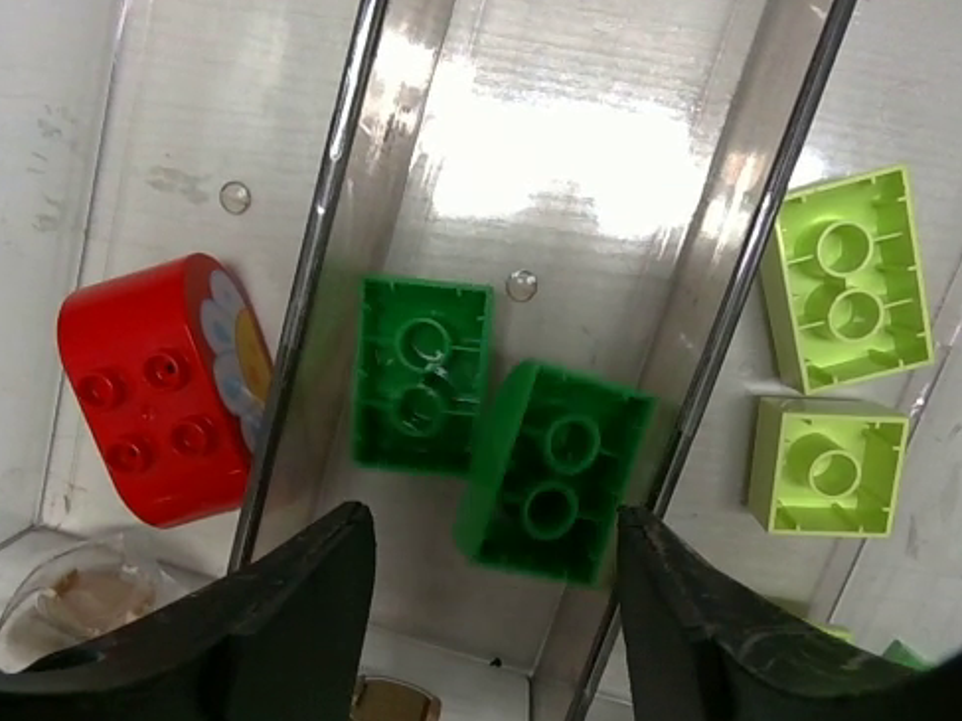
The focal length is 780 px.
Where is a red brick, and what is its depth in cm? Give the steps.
Pixel: (160, 388)
Edge pixels: (136, 273), (217, 515)
Apparent size = √((217 - 136)² + (515 - 273)²) = 255 px
Actual size ≈ 5.9 cm
Distance = focal length · actual size / apparent size = 780 · 5.9 / 255 = 18.0 cm
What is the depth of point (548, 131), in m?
0.197
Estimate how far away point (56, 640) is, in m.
0.181
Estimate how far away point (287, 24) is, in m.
0.192
